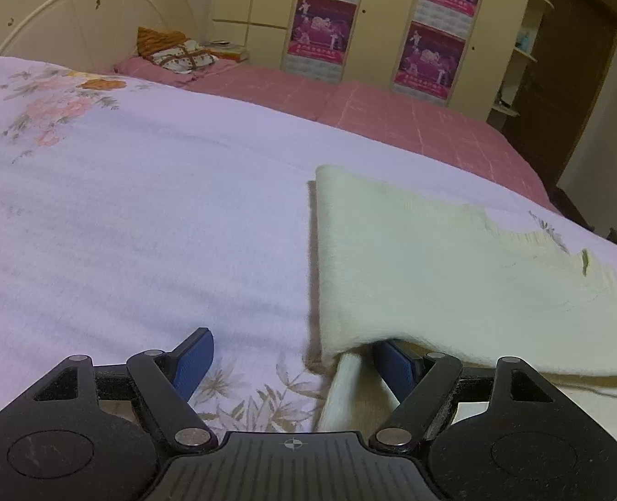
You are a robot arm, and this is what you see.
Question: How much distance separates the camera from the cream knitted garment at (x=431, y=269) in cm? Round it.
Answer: 19 centimetres.

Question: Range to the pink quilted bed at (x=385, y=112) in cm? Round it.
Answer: 128 centimetres.

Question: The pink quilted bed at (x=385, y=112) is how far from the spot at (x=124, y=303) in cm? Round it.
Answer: 134 centimetres.

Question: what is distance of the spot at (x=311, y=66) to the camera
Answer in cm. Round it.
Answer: 208 centimetres.

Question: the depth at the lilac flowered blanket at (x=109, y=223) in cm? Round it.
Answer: 17 centimetres.

